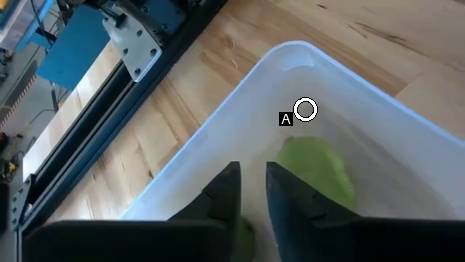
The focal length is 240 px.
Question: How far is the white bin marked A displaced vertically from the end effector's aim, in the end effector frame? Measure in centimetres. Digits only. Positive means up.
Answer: 1.2

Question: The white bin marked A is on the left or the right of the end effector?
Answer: right

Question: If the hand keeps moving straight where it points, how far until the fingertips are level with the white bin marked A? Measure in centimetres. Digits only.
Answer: 7.4

